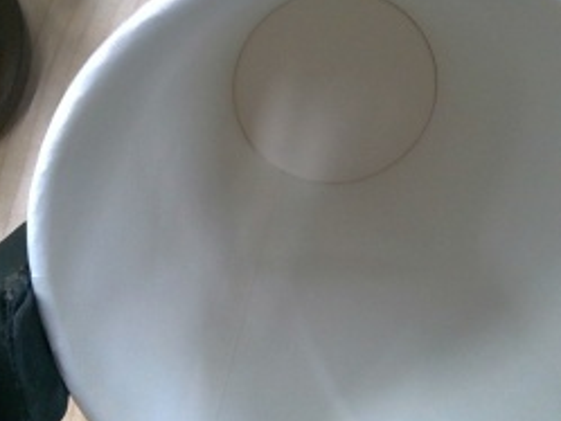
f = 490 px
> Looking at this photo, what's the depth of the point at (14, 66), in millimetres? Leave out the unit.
173
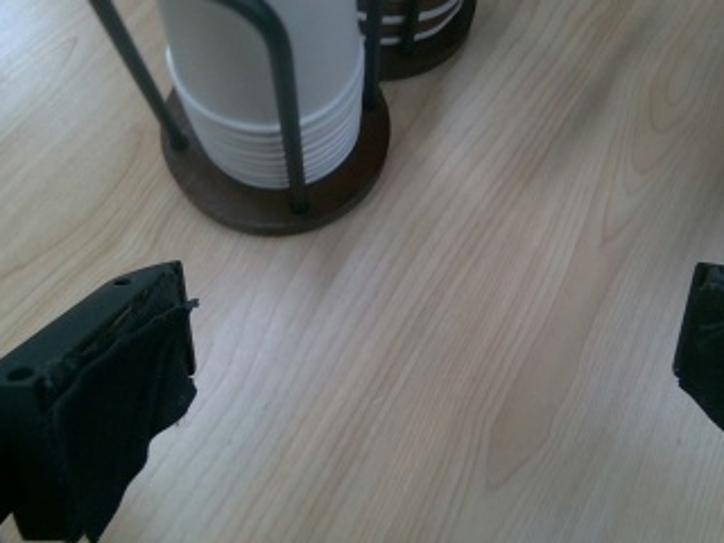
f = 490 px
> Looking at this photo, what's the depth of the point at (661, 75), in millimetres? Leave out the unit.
268
